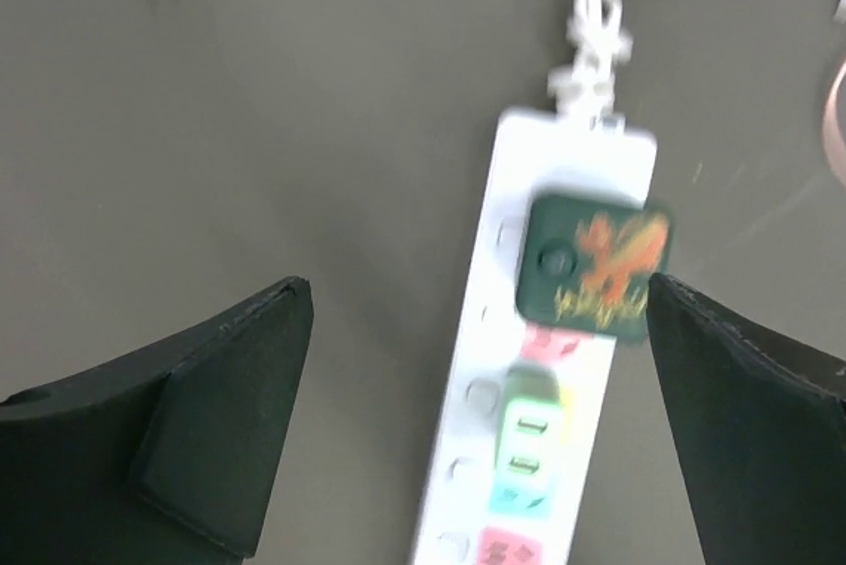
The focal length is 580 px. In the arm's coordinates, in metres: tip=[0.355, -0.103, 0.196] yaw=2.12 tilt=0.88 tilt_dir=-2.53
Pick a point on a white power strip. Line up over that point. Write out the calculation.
White power strip: pixel (545, 152)
Spot straight below the gripper: (501, 257)
Error right in the image ≈ 0.023 m
Error up in the image ≈ 0.053 m
Image right, in the arm's axes = (cos(yaw), sin(yaw)) = (cos(2.12), sin(2.12)) = (-0.522, 0.853)
Image up, in the arm's axes = (-sin(yaw), cos(yaw)) = (-0.853, -0.522)
Move = error right × image right + error up × image up = 0.023 × (-0.522, 0.853) + 0.053 × (-0.853, -0.522) = (-0.057, -0.008) m
Goal = tip + move = (0.355, -0.103) + (-0.057, -0.008) = (0.298, -0.111) m
Distance to move = √((-0.057)² + (-0.008)²) = 0.058 m
Already lined up (within 0.02 m)? 0.058 ≥ 0.02, so no
